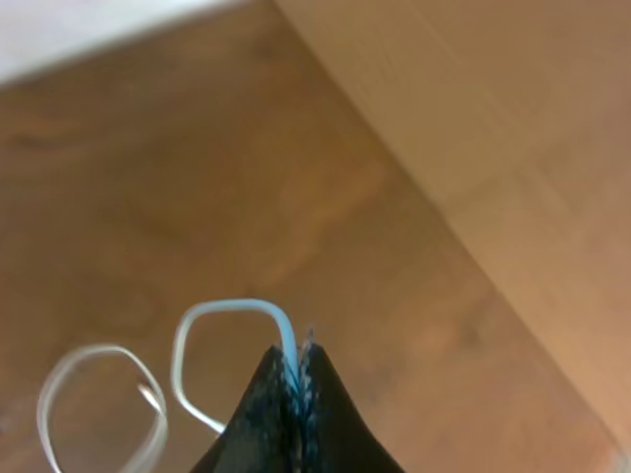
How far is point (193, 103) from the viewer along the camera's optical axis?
0.513 metres

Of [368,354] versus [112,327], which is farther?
[368,354]

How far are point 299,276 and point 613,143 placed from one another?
0.328 m

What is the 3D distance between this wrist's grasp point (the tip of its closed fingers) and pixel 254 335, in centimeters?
37.5

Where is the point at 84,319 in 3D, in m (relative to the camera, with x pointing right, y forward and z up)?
(-0.226, 0.402, -0.082)

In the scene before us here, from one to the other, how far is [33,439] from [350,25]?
0.559 meters

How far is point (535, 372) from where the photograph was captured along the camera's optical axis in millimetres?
572

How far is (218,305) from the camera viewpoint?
453 mm

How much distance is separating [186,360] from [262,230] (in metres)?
0.166

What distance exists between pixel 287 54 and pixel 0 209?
1.308 feet

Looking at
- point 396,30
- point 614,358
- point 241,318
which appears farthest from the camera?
point 614,358

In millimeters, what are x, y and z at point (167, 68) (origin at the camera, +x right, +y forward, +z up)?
(-183, 513, 207)

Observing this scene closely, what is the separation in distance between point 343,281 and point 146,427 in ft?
0.856

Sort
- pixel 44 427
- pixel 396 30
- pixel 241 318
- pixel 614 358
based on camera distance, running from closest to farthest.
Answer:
pixel 44 427, pixel 241 318, pixel 396 30, pixel 614 358

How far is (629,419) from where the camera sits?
0.560 m

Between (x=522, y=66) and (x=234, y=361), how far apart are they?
406mm

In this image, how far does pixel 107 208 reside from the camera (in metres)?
0.441

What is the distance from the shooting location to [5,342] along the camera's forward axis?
1.225 feet

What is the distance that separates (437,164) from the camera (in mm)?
558

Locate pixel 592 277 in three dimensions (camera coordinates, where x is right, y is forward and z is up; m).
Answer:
(0.302, 0.485, -0.045)

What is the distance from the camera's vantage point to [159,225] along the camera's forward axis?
17.94 inches

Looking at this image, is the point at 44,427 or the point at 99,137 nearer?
the point at 44,427

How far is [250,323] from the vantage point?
45.9 cm

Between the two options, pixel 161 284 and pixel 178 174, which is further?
pixel 178 174

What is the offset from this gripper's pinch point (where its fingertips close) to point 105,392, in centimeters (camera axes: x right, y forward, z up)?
(-19.3, 29.7, -11.4)

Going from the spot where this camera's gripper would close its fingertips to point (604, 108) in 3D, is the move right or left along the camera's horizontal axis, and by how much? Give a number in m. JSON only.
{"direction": "right", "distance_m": 0.257}

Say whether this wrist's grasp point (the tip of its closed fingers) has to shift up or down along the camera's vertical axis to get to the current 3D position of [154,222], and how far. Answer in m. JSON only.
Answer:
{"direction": "up", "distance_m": 0.049}
